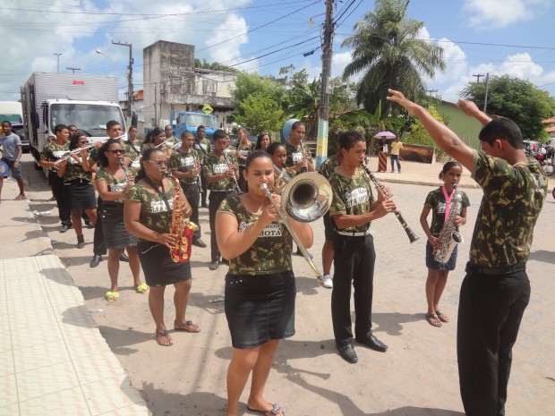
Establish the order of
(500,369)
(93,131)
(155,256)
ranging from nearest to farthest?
(500,369) → (155,256) → (93,131)

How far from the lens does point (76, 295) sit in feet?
16.2

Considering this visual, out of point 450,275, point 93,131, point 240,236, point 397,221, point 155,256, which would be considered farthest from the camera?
point 93,131

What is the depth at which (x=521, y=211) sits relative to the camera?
2510 millimetres

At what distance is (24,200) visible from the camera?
1055cm

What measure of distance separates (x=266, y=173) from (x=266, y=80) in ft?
132

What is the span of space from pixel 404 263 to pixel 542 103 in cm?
4134

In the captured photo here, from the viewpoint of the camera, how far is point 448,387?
349 centimetres

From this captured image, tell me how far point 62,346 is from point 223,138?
363 cm

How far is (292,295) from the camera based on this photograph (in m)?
2.85

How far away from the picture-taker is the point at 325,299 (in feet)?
17.2

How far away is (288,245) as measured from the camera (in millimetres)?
2812

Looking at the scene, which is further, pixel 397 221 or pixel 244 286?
pixel 397 221

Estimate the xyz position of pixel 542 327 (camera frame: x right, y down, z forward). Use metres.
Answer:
(2.87, 1.30, 4.56)

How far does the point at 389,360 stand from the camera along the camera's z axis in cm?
389

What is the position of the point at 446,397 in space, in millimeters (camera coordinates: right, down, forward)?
(1347, 1515, 3363)

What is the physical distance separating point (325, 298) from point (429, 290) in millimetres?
1282

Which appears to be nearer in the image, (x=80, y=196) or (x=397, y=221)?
(x=80, y=196)

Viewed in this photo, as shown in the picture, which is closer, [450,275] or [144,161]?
[144,161]

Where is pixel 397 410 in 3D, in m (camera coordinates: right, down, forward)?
(0.91, 1.54, 3.20)

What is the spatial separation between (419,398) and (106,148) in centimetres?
453

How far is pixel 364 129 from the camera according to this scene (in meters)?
28.3

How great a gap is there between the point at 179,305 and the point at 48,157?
5.60 meters
